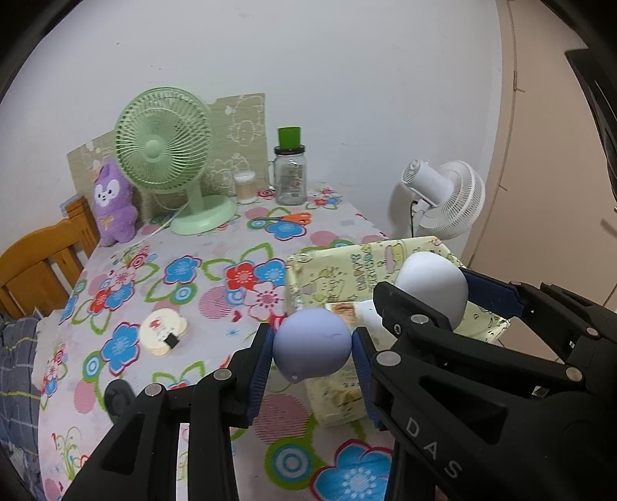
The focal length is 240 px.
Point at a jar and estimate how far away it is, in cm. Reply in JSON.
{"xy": [289, 174], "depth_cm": 50.6}
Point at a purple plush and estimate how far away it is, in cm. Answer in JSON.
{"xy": [114, 204], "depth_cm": 41.1}
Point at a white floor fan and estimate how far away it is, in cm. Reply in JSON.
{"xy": [443, 197], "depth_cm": 63.6}
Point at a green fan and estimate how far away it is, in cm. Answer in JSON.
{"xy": [170, 154], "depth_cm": 32.2}
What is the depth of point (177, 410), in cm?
6.2
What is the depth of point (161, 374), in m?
0.230
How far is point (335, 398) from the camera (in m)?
0.134
